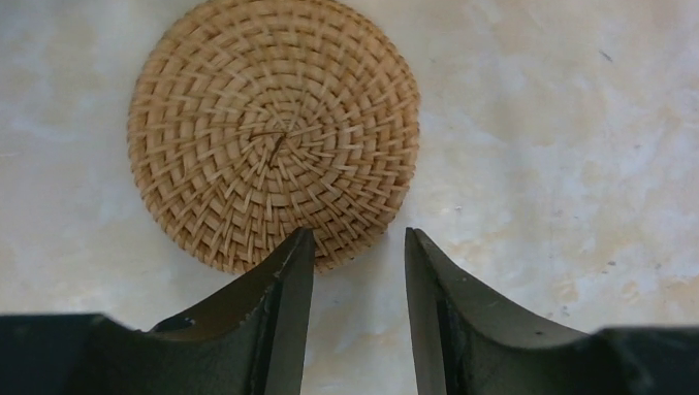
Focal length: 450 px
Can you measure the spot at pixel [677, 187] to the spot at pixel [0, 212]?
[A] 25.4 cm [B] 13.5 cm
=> A
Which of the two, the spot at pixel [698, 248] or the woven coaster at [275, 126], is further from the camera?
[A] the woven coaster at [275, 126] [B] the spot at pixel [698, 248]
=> B
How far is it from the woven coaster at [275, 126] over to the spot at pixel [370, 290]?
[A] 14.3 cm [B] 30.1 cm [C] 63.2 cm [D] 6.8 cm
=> D
